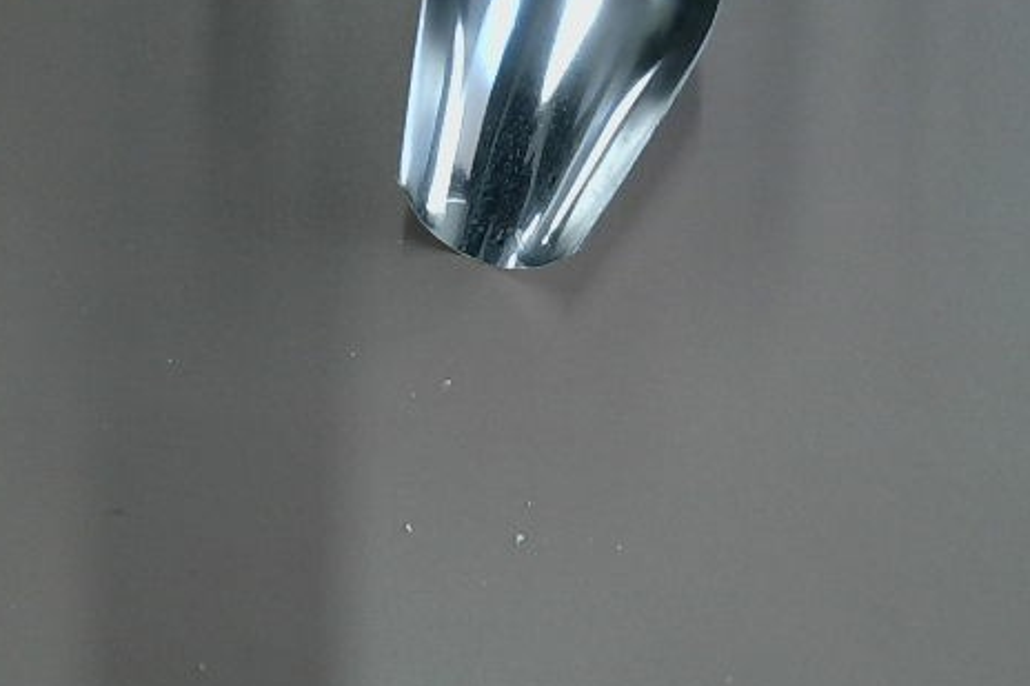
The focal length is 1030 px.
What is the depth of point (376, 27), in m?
0.38
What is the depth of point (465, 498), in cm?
37.6
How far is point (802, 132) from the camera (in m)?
0.38
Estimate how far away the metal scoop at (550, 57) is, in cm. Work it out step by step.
True span ≈ 9.0 cm
Opposite edges: (417, 35), (682, 79)
Span in pixels = √((682 - 417)² + (79 - 35)²) = 269 px
Distance from the camera = focal length · true span / span in pixels = 1030 · 9.0 / 269 = 34.5 cm
